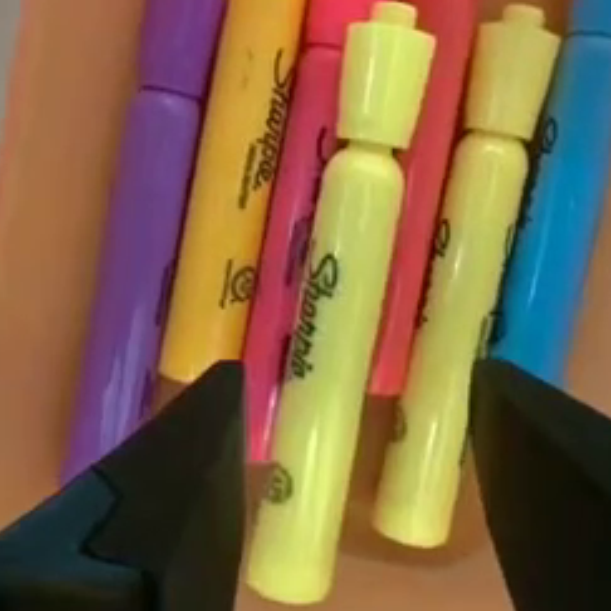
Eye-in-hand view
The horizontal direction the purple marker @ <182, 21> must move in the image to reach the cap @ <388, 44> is right.
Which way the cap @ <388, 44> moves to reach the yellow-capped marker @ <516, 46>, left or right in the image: right.
